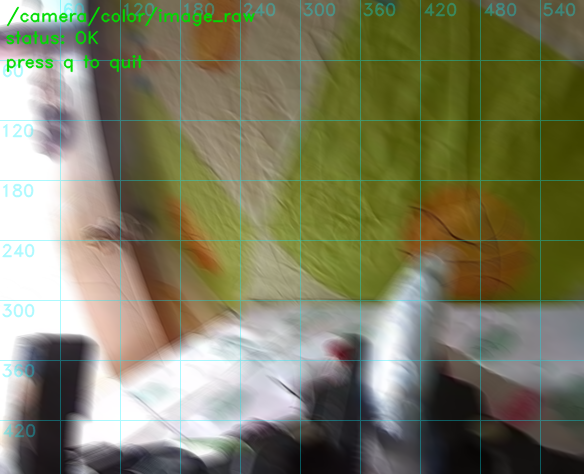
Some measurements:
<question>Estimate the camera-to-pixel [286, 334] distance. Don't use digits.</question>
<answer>Fifty-nine centimetres</answer>
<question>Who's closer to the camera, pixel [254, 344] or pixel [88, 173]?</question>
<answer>Pixel [254, 344]</answer>
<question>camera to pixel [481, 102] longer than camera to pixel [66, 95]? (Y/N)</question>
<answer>N</answer>
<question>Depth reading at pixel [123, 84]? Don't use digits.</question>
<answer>Eighty-four centimetres</answer>
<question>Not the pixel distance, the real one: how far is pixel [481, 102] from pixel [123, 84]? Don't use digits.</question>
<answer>Seventy-nine centimetres</answer>
